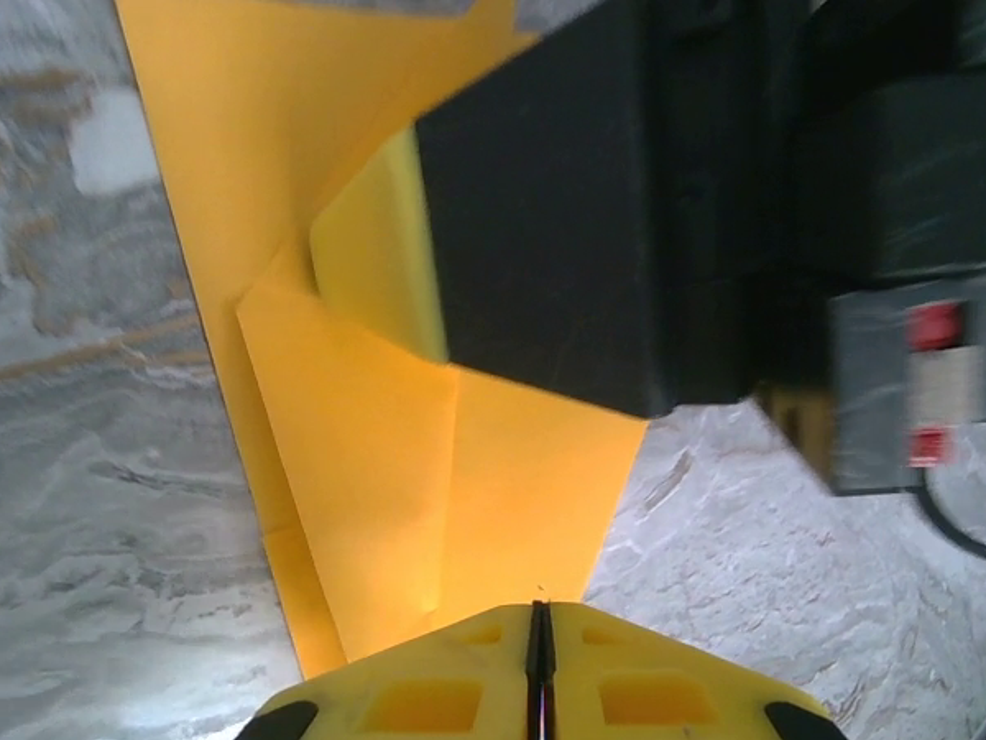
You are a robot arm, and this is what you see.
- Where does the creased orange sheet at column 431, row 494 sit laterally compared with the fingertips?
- Approximately 2.4 centimetres left.
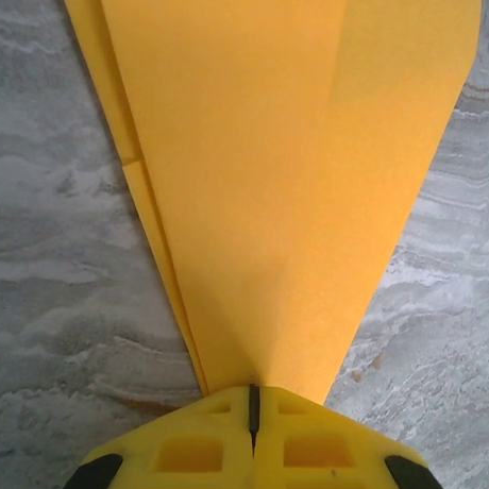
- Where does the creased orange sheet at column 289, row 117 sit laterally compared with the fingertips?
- Approximately 0.7 centimetres right.
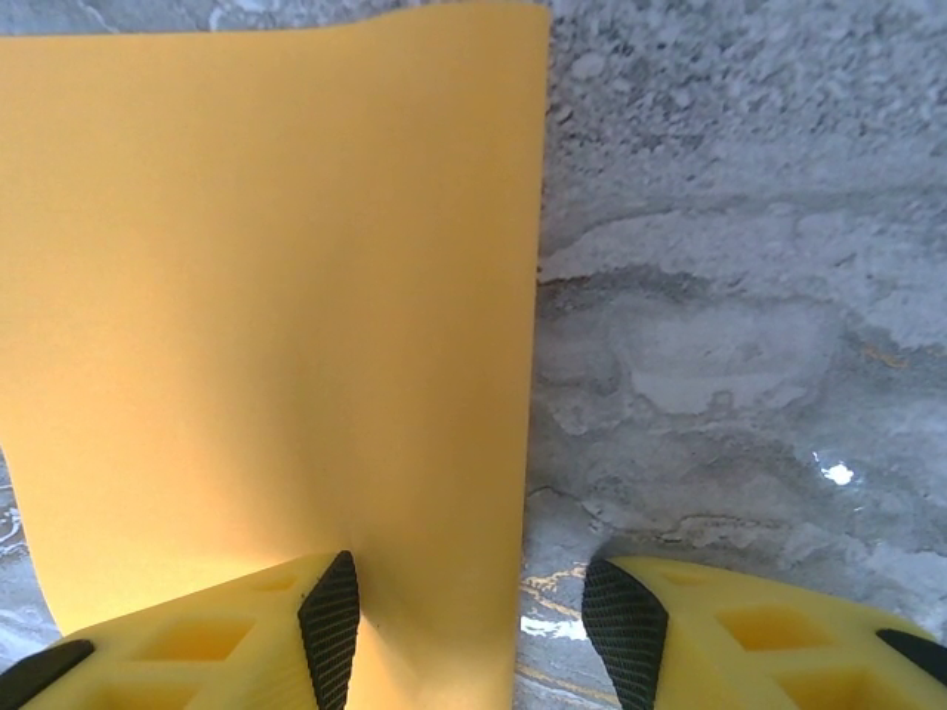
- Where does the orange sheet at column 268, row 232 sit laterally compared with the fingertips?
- Approximately 2.7 centimetres left.
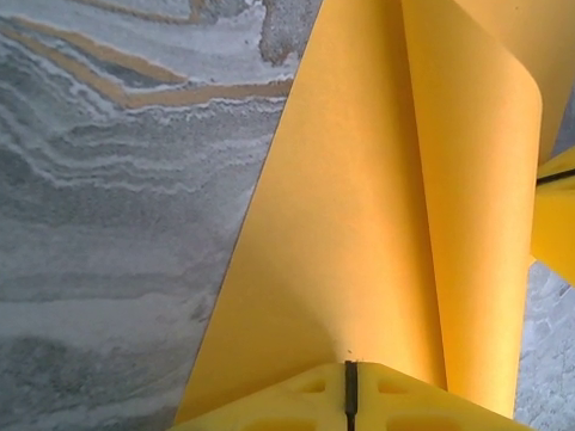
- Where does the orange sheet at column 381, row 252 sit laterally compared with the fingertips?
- Approximately 0.6 centimetres right.
